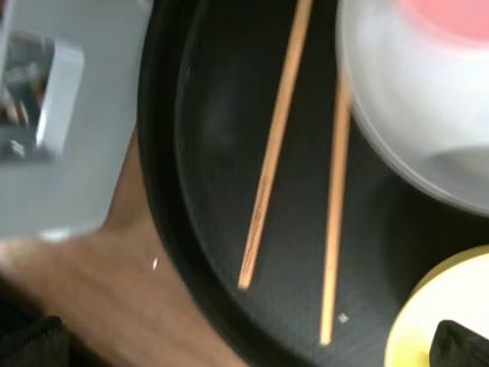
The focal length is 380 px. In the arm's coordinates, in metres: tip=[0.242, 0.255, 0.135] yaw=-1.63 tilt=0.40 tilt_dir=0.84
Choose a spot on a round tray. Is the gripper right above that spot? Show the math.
Round tray: at (218, 34)
Where the gripper would land: (323, 217)
Offset right in the picture ≈ -0.066 m
Offset up in the picture ≈ 0.107 m
Picture right, in the arm's axes = (cos(yaw), sin(yaw)) = (cos(-1.63), sin(-1.63)) = (-0.059, -0.998)
Picture up, in the arm's axes = (-sin(yaw), cos(yaw)) = (0.998, -0.059)
Move = offset right · picture right + offset up · picture up = -0.066 · (-0.059, -0.998) + 0.107 · (0.998, -0.059) = (0.111, 0.060) m
New position = tip + move = (0.242, 0.255) + (0.111, 0.060) = (0.353, 0.315) m
Length of the move = √(0.111² + 0.060²) = 0.126 m
Lined up (within 0.02 m)? 0.126 ≥ 0.02, so no
